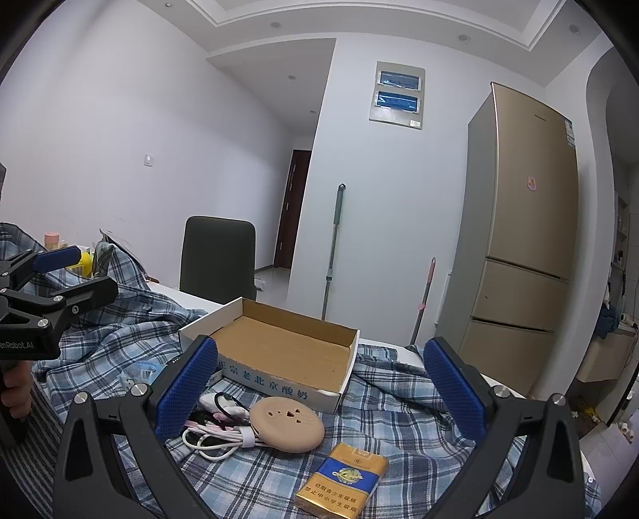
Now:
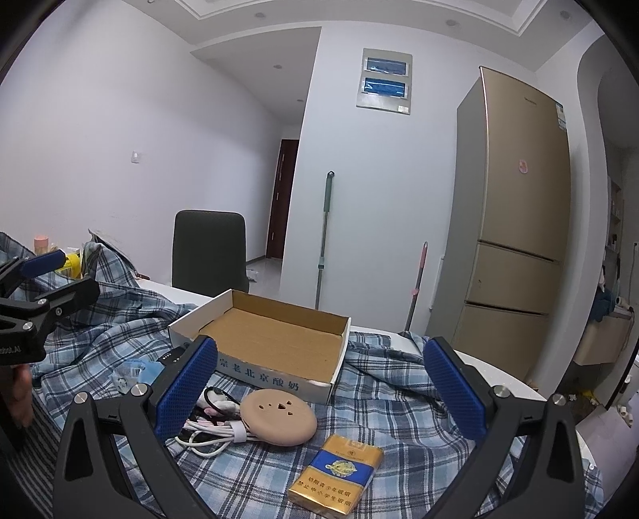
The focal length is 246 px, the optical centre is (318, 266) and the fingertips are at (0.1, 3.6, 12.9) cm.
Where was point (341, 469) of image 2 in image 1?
[347, 476]
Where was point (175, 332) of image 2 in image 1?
[186, 337]
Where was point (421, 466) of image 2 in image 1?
[425, 475]
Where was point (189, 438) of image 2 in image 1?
[197, 441]
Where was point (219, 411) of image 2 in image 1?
[229, 416]
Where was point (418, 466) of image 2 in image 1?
[422, 476]
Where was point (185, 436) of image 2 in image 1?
[193, 439]
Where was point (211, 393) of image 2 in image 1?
[221, 399]
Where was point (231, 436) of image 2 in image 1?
[239, 441]
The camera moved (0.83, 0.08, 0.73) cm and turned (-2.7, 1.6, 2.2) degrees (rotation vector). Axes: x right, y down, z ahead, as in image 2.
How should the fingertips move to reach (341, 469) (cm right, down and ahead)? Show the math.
Match in image 1: (347, 476)
Lens distortion: too large to triangulate
Estimated depth ≈ 16.0 cm
Right of the camera ≈ 2.0 cm
Down from the camera ≈ 17.8 cm
From the fingertips = (right, down, depth) - fingertips = (2.0, 17.8, 16.0) - (0.1, 3.6, 12.9) = (1.9, 14.2, 3.1) cm
Is that point where the fingertips would close? no
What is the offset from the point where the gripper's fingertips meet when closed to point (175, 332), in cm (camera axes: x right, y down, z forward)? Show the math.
Match in image 1: (186, 337)
Lens distortion: too large to triangulate
Estimated depth ≈ 29.5 cm
Right of the camera ≈ -20.0 cm
Down from the camera ≈ 9.3 cm
From the fingertips = (right, down, depth) - fingertips = (-20.0, 9.3, 29.5) - (0.1, 3.6, 12.9) = (-20.1, 5.7, 16.6) cm
Is that point where the fingertips would close? no
